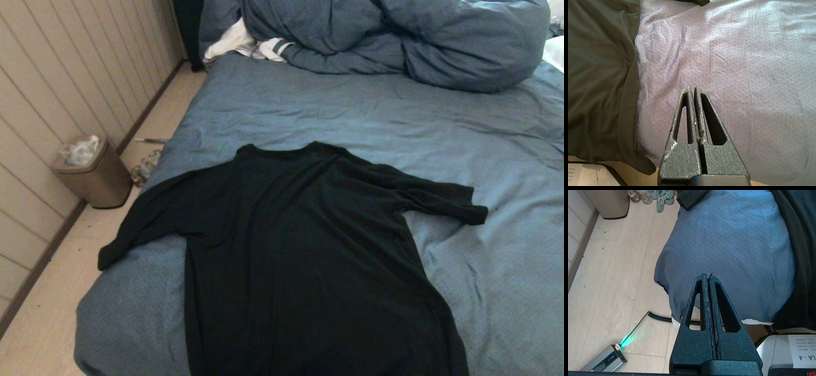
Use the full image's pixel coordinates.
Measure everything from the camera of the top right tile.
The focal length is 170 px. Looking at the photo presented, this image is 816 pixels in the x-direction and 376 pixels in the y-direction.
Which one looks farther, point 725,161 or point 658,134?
point 658,134

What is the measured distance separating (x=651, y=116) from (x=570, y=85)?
14.0 cm

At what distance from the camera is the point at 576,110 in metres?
0.255

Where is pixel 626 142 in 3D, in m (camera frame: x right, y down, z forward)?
(-0.112, 0.085, 0.278)

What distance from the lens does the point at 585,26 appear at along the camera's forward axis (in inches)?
10.98

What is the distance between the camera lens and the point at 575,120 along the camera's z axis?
0.259 m

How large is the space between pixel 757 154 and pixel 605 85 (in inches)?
11.15

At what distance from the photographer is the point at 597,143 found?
28.6 cm

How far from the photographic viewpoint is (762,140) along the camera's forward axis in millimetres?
289

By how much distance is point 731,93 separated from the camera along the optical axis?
295mm

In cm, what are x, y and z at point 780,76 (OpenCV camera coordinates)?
(16.2, -3.1, 31.8)

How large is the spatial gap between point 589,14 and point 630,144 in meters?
0.251

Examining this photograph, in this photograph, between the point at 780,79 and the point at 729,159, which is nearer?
the point at 729,159

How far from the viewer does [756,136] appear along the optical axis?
0.288 metres

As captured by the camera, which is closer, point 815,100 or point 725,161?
point 725,161

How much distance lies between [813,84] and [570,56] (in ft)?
1.398

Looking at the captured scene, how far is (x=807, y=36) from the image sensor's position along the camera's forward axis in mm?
362

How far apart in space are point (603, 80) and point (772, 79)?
29.7 cm

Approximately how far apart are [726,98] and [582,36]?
273 mm

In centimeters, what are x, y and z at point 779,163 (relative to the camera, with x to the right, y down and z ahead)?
(15.0, 12.1, 29.7)

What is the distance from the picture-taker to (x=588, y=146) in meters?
0.287
